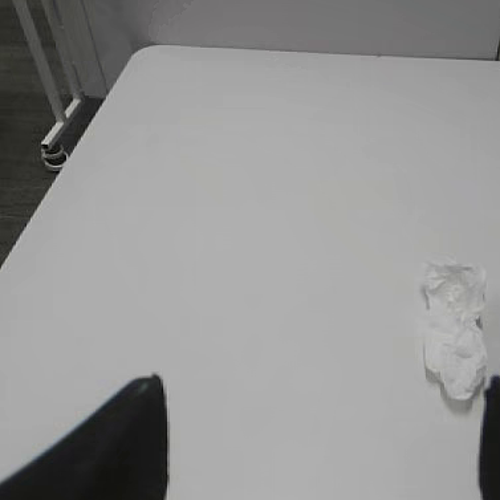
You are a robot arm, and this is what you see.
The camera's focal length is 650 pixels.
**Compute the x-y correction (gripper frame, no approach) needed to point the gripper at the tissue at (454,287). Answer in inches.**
right by 3.7 in, down by 4.1 in

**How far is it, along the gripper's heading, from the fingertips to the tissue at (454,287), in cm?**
30.7 cm

